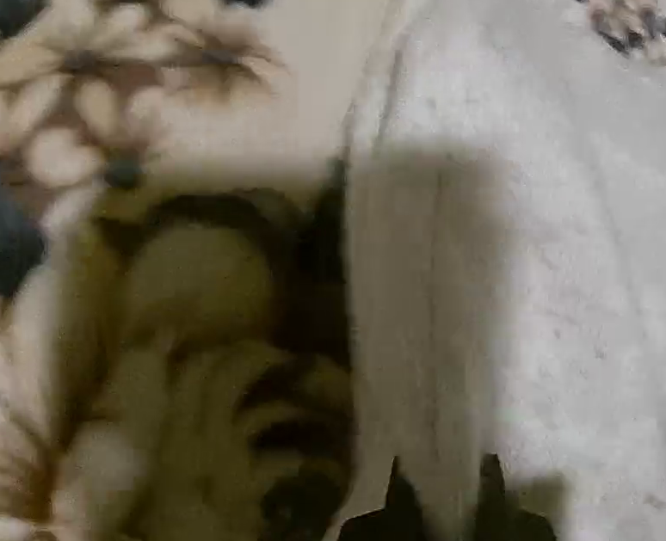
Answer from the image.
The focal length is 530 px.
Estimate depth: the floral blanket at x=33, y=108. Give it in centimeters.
About 14.9 centimeters.
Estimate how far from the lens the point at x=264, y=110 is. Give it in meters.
About 0.178 meters.
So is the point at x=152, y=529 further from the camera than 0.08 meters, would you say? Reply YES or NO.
YES.
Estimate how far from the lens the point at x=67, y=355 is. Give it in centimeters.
About 14.2 centimeters.
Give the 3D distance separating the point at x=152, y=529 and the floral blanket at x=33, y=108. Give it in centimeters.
About 13.6 centimeters.
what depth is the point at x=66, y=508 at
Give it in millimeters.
About 133 millimeters.
